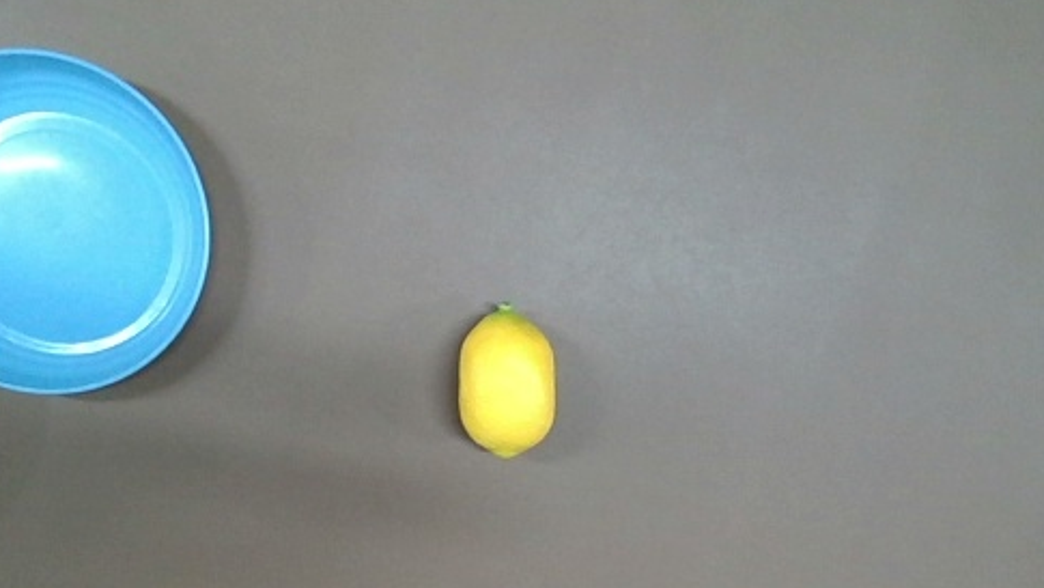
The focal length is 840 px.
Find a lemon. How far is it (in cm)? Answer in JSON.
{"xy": [506, 352], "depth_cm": 48.5}
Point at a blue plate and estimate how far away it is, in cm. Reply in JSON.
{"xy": [37, 229], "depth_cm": 50.3}
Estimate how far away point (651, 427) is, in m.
0.553
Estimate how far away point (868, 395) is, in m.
0.558
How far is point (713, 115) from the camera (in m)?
0.523
